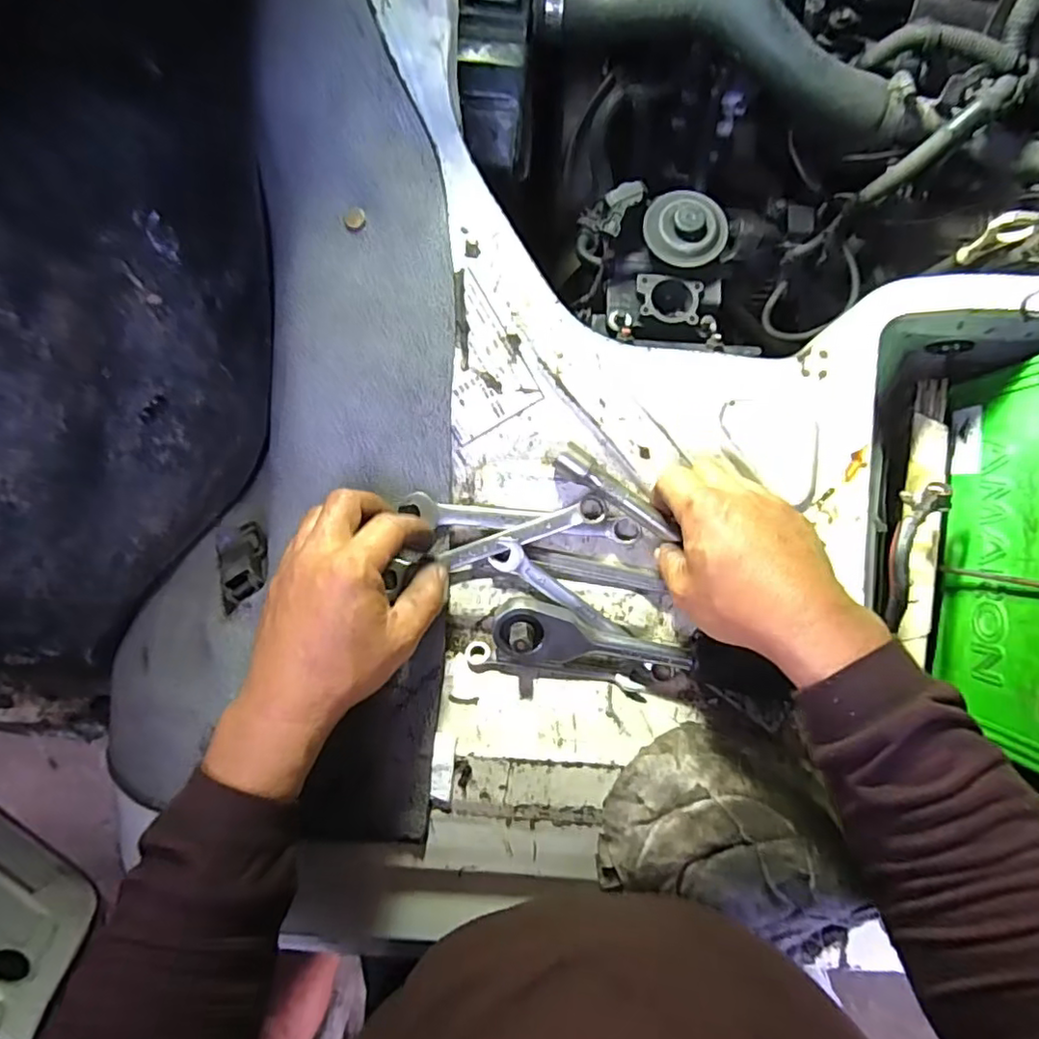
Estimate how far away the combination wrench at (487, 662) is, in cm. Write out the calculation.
Edge pixels: (463, 654), (643, 695)
Real size parallel to the image plane: about 13.2 cm
Size in the image = sqrt((643 - 463)^2 + (695 - 654)^2) = 185 px
Focal length: about 630 px
Depth = focal length * real size / size in the image = 630 * 13.2 / 185 = 45.0 cm
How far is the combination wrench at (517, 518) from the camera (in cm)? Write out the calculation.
Edge pixels: (397, 510), (630, 521)
Real size parallel to the image plane: about 16.6 cm
Size in the image = sqrt((630 - 397)^2 + (521 - 510)^2) = 233 px
Depth = focal length * real size / size in the image = 630 * 16.6 / 233 = 44.9 cm
